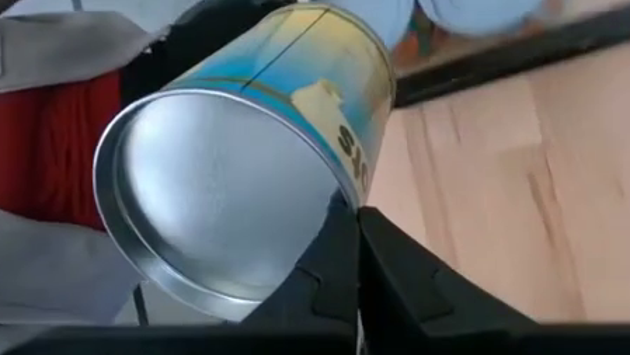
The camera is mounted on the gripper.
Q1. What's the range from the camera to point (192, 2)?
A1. Around 161.5 cm

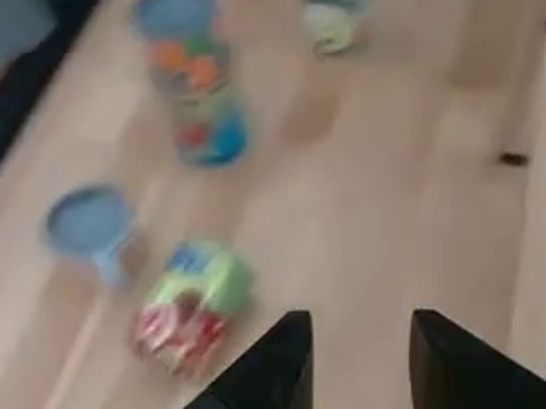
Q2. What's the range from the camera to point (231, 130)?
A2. Around 54.8 cm

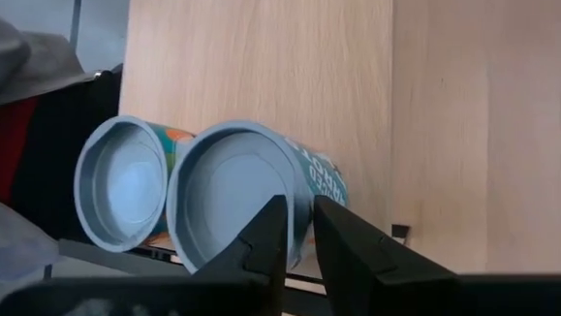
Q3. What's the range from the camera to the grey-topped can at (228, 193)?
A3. Around 11.4 cm

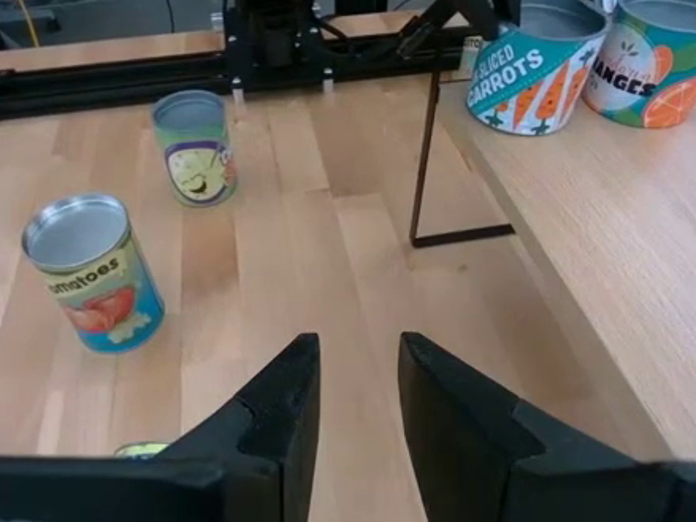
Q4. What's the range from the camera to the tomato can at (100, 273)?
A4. Around 31.5 cm

